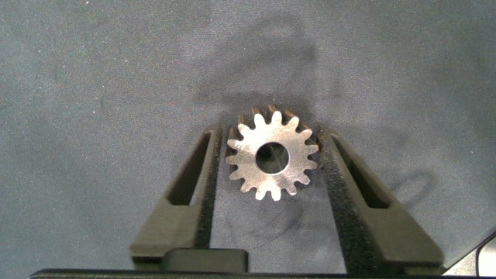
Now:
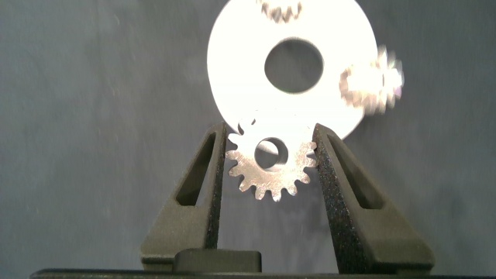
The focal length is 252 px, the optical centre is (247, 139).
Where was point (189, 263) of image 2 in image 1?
on the gripper
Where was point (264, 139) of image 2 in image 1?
moved
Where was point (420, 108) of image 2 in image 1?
out of view
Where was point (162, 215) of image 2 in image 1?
on the gripper
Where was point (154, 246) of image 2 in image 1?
on the gripper
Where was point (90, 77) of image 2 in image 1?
out of view
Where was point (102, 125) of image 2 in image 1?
out of view
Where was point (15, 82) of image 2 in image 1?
out of view
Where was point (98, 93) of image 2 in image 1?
out of view
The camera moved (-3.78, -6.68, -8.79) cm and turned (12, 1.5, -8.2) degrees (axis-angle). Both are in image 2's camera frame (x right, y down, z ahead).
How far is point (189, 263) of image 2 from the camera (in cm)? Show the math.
Same point in image 1: it moves with the camera, so can't triangulate
Depth by eye ≈ 6.0 cm
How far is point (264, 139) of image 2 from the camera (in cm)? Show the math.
Same point in image 1: it moved, so can't triangulate
Depth by eye ≈ 11.2 cm
